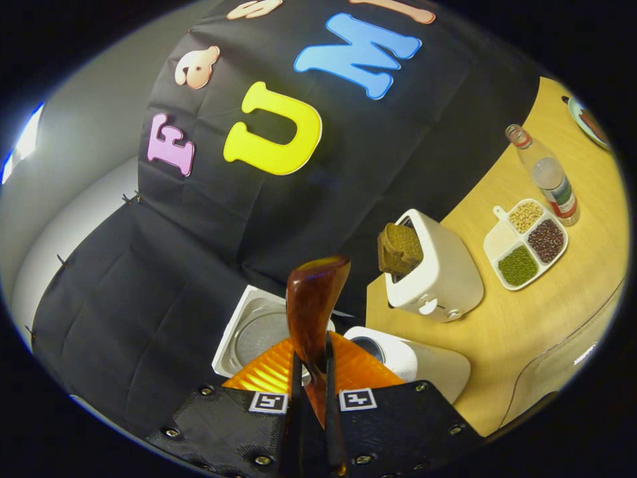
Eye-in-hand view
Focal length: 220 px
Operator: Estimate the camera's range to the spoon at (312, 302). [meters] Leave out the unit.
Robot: 0.088
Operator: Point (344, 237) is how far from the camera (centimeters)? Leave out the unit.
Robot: 75.7
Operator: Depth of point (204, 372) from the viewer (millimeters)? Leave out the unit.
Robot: 606
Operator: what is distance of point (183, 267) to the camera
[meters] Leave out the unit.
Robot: 0.854
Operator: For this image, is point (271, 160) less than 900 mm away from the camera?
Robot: yes
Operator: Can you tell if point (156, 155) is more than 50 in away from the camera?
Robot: no
